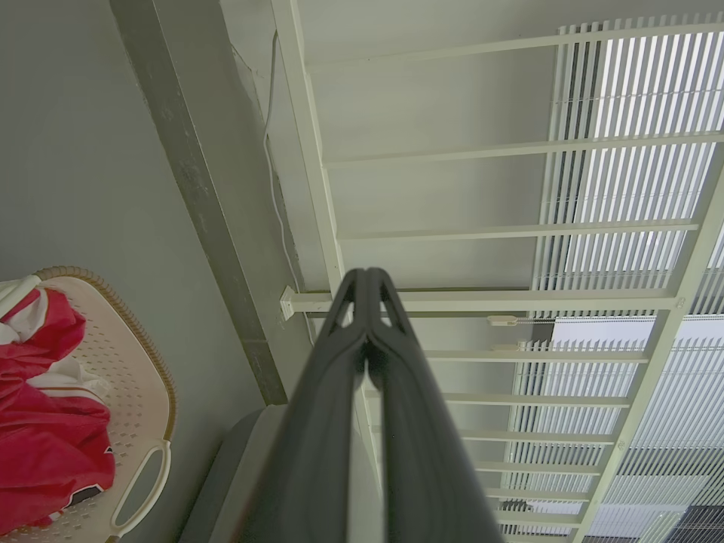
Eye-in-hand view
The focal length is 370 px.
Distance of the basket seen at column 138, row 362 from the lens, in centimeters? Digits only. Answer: 46.3
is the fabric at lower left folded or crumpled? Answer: Crumpled
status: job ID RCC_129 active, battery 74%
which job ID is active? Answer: The active job ID is RCC_129.
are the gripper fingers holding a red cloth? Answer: No, they aren't.
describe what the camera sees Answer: A tilted view of a room with a pale barred railing, window blinds behind it, a basket of red and white fabric on the floor at lower left, and dark gripper fingers in front.
